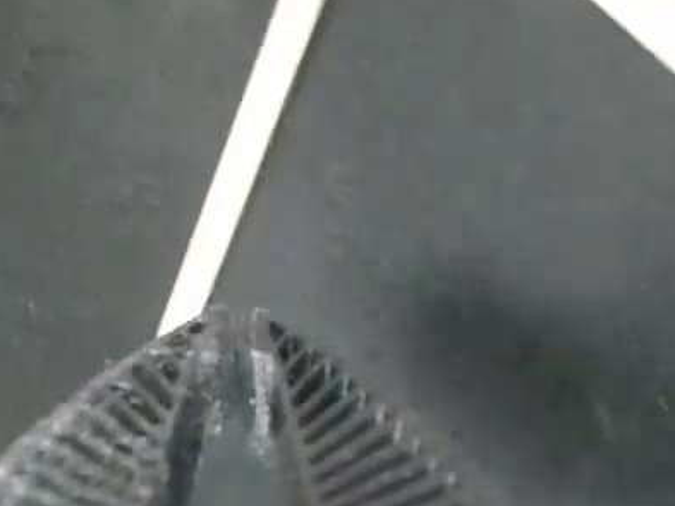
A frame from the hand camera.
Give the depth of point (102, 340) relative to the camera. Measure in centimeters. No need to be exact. Its depth is about 18 cm.
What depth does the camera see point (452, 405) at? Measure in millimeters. Estimated at 191 mm.
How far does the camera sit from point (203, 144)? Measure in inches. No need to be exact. Approximately 7 in.
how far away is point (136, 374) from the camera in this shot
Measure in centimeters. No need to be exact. Approximately 11 cm.
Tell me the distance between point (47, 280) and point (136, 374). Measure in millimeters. Somewhere around 81 mm.
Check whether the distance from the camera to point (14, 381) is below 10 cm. No
